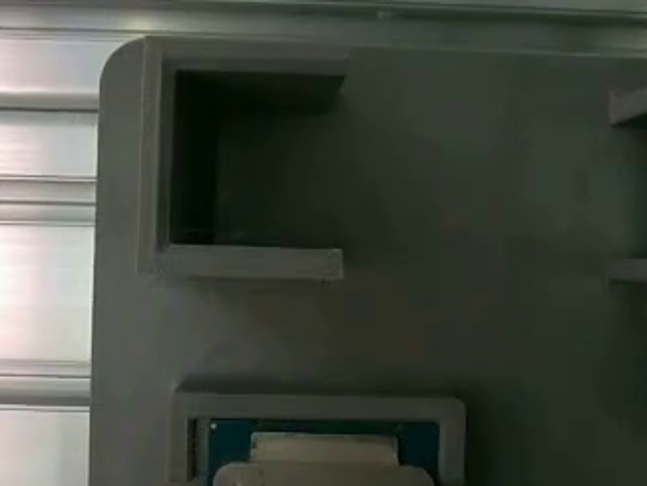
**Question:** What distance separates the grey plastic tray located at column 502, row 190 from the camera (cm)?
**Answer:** 16.8cm

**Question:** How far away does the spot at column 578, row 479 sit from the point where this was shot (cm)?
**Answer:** 17.0cm

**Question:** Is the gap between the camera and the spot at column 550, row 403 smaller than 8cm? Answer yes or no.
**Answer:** no

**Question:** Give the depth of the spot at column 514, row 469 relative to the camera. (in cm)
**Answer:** 16.9cm

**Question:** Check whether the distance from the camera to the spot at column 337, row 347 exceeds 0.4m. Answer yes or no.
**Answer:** no

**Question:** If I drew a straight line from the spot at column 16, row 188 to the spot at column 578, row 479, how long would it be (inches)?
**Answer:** 5.3in

